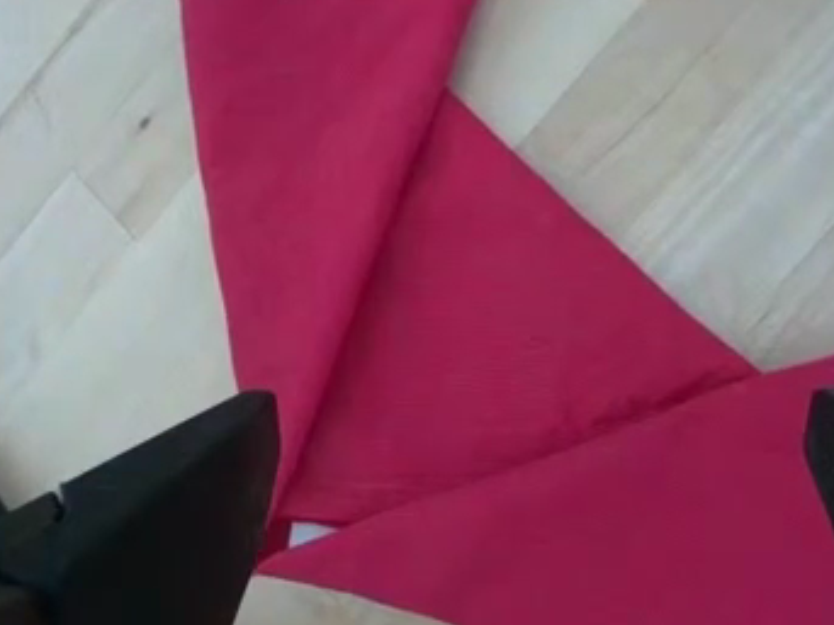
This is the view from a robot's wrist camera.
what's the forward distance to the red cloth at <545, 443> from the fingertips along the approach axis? The red cloth at <545, 443>: 12.2 cm.
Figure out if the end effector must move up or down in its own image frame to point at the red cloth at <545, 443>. Down, in its own frame.
